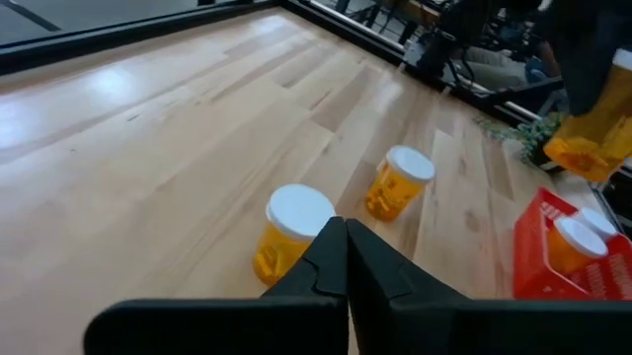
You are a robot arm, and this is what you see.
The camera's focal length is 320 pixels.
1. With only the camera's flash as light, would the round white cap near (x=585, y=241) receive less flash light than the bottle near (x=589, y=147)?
Yes.
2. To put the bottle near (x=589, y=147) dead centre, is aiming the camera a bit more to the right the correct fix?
Yes.
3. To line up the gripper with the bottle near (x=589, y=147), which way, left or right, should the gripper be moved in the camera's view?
Right.
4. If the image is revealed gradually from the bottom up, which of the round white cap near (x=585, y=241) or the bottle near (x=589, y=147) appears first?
The round white cap.
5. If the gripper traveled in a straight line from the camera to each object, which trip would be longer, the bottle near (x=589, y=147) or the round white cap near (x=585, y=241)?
The round white cap.
